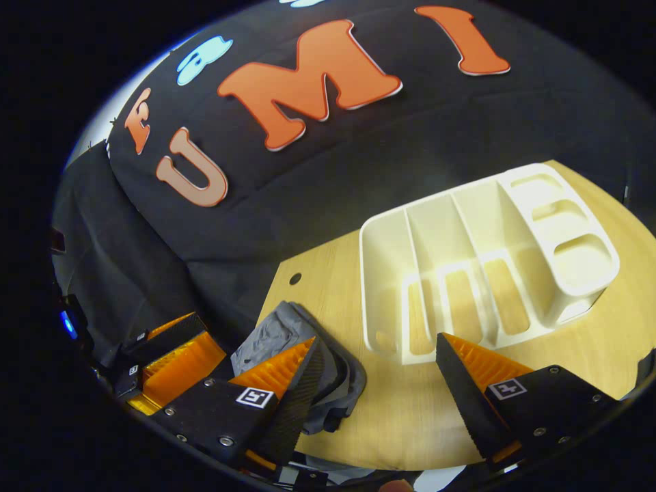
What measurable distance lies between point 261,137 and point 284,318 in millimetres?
523

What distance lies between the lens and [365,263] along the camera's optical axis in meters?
0.34

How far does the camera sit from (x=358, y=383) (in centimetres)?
30.1

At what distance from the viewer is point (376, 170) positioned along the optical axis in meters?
0.53

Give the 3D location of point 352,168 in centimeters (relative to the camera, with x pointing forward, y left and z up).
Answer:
(53.3, -5.6, 22.8)

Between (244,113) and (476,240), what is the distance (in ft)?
2.02

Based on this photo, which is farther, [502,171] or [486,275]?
[502,171]

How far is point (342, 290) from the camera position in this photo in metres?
0.56

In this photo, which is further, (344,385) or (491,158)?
(491,158)

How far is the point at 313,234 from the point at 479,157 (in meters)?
0.60

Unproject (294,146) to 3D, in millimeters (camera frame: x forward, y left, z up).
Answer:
(496, 95, 280)

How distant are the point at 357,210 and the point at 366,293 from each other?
41.1 cm

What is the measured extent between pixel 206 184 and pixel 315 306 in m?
0.56

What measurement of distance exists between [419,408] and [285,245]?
74.2 cm

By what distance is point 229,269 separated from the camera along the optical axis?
103.6cm

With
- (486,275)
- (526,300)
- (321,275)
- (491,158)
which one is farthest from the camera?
(321,275)

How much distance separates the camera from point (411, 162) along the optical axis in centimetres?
49.0

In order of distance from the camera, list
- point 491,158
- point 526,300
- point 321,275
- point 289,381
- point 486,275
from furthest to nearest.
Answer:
point 321,275
point 491,158
point 486,275
point 526,300
point 289,381

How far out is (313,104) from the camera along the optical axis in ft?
1.29

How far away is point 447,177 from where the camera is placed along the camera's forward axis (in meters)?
0.50

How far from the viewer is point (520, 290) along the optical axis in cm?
24.6

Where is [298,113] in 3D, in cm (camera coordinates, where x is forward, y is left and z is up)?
(41.5, 8.4, 34.2)
